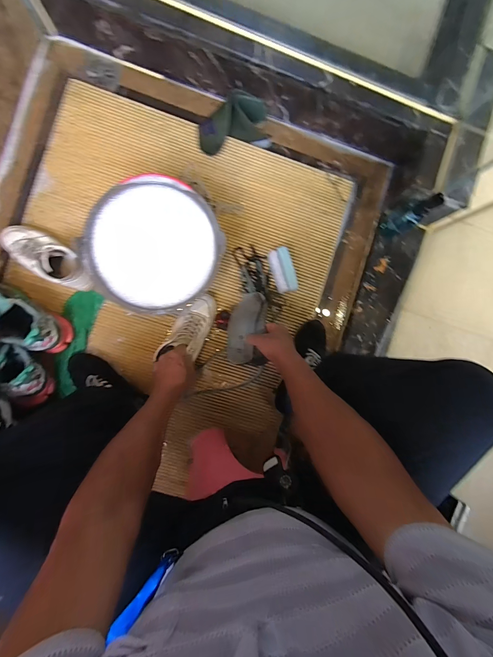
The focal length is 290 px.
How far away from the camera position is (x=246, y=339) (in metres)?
0.67

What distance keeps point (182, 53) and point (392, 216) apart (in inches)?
27.08

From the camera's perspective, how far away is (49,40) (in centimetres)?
78.3

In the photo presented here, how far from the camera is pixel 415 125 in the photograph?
27.81 inches

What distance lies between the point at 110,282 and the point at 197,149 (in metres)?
0.46

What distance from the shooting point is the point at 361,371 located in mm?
579

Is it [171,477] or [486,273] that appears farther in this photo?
[486,273]

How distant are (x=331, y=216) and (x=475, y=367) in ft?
1.85

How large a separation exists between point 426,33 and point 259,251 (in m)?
0.83

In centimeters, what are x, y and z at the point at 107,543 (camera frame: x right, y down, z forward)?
(-14.5, 22.5, 30.7)

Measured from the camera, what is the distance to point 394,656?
20.7cm

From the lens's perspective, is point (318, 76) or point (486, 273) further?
point (486, 273)

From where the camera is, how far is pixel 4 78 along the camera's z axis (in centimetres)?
72.3

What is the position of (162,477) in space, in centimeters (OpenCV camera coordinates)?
(-20.7, 36.9, 72.5)

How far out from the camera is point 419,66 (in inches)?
33.76

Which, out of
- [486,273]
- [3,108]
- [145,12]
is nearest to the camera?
[145,12]

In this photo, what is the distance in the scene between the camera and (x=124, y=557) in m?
0.32

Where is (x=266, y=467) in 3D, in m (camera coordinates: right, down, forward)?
(0.036, 0.245, 0.517)

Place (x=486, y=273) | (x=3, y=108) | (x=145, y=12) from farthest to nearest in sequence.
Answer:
(x=486, y=273), (x=3, y=108), (x=145, y=12)

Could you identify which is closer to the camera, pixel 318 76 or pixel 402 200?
pixel 318 76

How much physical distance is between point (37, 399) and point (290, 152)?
925 mm

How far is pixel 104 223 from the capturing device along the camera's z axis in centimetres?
61.8

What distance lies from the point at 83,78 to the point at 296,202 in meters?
0.67
